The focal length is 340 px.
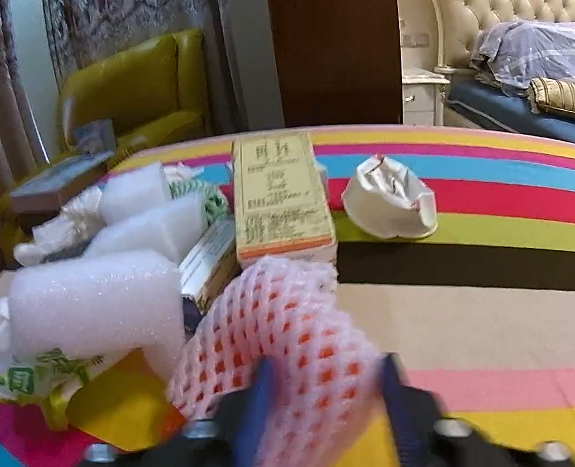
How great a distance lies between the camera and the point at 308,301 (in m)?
0.13

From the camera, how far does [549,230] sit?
220mm

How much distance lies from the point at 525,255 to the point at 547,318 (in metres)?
0.06

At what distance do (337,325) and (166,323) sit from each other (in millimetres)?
77

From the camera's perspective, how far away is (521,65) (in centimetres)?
115.5

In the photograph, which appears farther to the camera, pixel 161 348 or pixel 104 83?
pixel 104 83

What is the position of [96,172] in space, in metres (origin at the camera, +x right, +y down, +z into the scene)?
(-0.727, -0.252, 1.154)

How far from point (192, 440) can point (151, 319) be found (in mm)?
80

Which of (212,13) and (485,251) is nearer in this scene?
(485,251)

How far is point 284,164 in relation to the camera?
21.0 centimetres

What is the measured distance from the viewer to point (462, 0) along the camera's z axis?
1370 mm

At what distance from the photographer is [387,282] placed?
0.683 ft

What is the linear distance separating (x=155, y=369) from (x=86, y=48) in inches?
84.61

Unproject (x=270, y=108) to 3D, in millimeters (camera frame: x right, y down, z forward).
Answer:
(-92, -596, 1569)

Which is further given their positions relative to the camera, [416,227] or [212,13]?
[212,13]

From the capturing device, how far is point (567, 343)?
137mm

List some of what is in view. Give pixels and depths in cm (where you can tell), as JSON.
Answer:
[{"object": "crushed paper cup", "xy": [389, 204], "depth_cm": 22.3}, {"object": "striped tablecloth", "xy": [551, 315], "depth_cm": 15.5}, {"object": "green-printed plastic bag", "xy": [33, 376]}, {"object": "white foam block", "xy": [88, 304], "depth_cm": 13.0}, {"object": "yellow carton", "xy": [278, 198], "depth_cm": 19.3}, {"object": "pink foam net", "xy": [272, 343]}]

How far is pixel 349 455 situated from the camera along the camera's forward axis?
12.3cm
